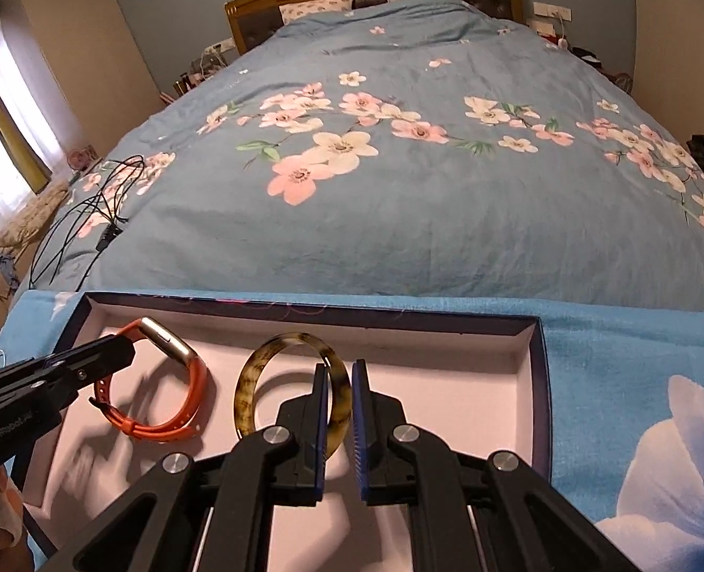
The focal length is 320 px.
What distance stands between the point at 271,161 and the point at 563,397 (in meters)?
0.396

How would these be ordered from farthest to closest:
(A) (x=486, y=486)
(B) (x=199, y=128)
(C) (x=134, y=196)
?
(B) (x=199, y=128), (C) (x=134, y=196), (A) (x=486, y=486)

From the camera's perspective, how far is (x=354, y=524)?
105 millimetres

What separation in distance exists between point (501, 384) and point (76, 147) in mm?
2808

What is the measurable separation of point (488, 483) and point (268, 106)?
62.5cm

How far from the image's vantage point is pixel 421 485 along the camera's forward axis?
6.1 cm

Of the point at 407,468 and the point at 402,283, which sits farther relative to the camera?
the point at 402,283

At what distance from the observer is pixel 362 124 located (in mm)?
440

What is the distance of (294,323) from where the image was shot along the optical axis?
5.95 inches

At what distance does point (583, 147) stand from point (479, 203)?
0.928 feet

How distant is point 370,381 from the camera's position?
0.145 metres

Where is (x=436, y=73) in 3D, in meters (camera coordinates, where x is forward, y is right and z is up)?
(0.650, 0.212, 0.520)

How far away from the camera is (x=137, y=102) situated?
74.18 inches

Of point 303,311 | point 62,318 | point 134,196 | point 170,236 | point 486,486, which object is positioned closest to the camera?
point 486,486

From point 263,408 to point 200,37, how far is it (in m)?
2.631

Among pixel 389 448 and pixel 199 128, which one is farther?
pixel 199 128

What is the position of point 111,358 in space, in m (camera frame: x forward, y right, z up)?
(0.132, -0.126, -0.038)

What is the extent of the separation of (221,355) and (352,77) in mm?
684

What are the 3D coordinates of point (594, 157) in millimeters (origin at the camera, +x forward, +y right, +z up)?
(355, 367, 195)

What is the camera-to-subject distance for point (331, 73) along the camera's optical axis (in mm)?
641

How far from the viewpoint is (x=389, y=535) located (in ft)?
0.328

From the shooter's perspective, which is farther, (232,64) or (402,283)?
(232,64)

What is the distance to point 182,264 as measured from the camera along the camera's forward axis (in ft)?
1.156
